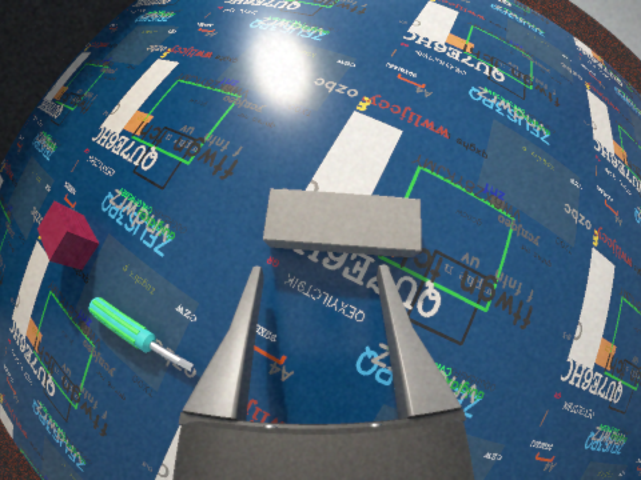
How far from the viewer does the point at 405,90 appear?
0.210 m

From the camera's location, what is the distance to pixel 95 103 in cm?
23.4

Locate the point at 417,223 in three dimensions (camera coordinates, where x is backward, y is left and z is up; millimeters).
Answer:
(-160, -57, 10)

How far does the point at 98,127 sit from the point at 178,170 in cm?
14.6

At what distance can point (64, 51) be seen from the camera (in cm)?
25.4

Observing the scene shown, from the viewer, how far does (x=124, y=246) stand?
186 mm

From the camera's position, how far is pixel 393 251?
0.162m

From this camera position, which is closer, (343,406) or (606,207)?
(343,406)

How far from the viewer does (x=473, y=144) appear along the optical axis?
0.195m

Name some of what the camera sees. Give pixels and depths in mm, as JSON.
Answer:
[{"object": "block", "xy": [343, 223], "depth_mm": 161}, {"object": "screwdriver", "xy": [132, 331], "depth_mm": 154}]

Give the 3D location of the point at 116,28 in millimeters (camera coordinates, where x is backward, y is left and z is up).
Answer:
(-284, 335, 346)

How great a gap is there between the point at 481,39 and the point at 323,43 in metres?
0.188

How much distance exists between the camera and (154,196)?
19.5 centimetres

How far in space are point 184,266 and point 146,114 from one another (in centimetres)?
16.4

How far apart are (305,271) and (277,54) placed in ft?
0.679

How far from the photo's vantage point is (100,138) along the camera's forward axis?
0.713ft

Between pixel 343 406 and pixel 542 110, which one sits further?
pixel 542 110
